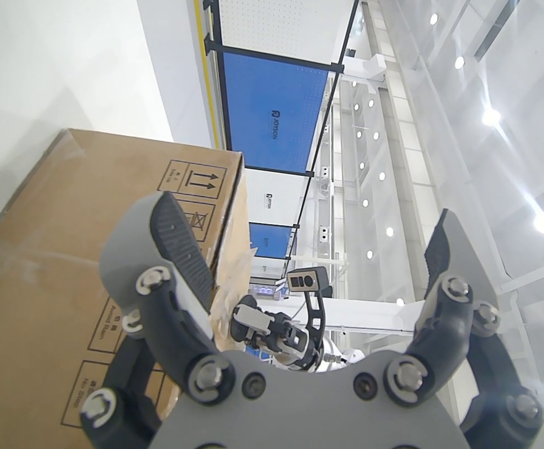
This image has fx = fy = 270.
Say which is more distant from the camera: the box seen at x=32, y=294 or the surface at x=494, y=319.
box seen at x=32, y=294
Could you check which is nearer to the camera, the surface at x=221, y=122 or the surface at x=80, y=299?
surface at x=80, y=299
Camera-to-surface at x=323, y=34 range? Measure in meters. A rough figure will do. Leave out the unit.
1.88
